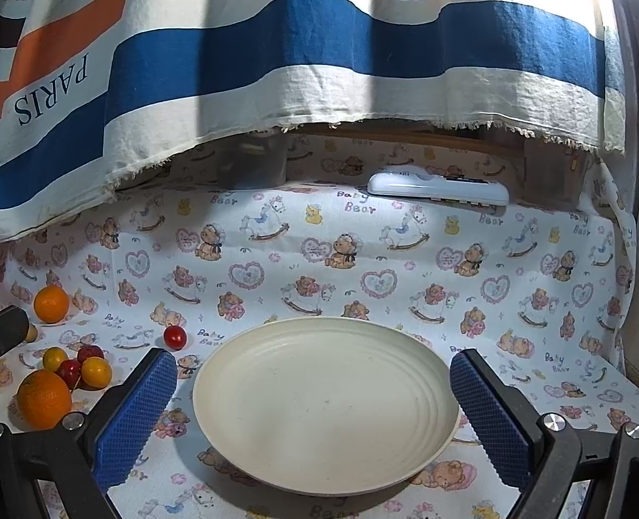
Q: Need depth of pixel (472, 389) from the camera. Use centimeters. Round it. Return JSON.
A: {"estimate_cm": 8}
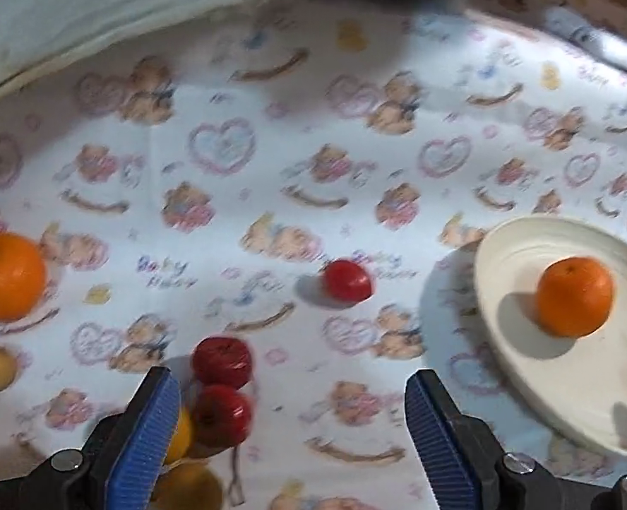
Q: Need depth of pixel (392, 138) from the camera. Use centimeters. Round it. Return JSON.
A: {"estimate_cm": 24}
